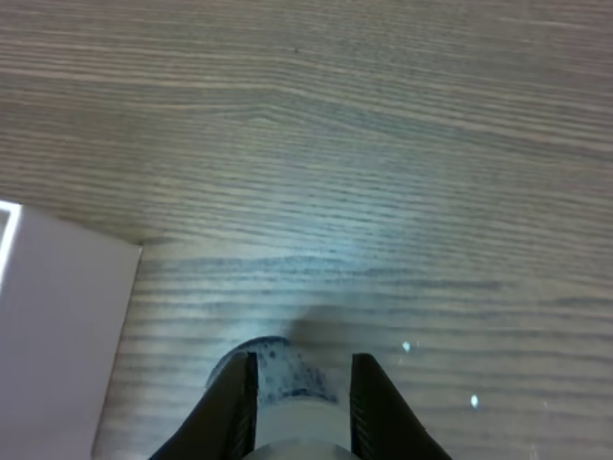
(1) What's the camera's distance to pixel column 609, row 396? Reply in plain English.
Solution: Looks like 222 millimetres.
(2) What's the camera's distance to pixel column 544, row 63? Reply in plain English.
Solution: Looks like 258 millimetres.
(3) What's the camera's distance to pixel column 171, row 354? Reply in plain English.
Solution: Looks like 231 millimetres.
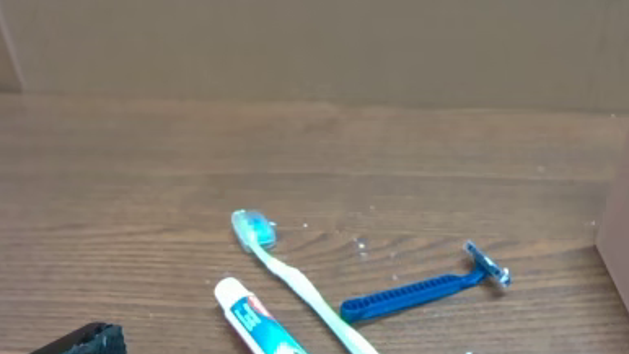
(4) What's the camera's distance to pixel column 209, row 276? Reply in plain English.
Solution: Looks like 370 millimetres.
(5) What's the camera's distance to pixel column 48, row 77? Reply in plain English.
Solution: Looks like 658 millimetres.
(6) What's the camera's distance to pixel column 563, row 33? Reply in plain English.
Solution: Looks like 543 millimetres.
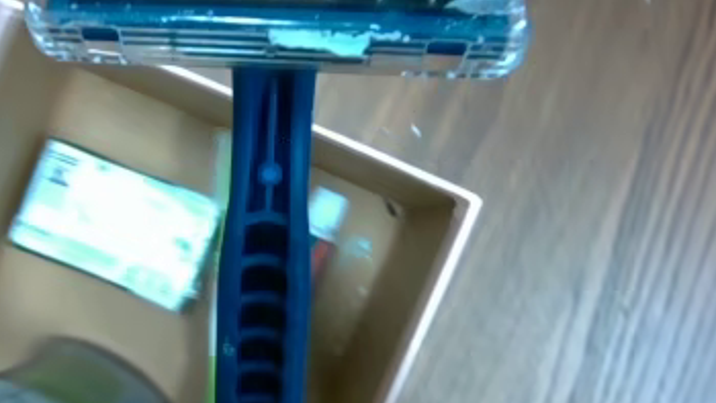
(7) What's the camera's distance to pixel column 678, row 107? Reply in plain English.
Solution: Looks like 370 millimetres.
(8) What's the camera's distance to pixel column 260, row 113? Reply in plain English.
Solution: Looks like 81 millimetres.
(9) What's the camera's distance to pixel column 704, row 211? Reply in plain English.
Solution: Looks like 371 millimetres.
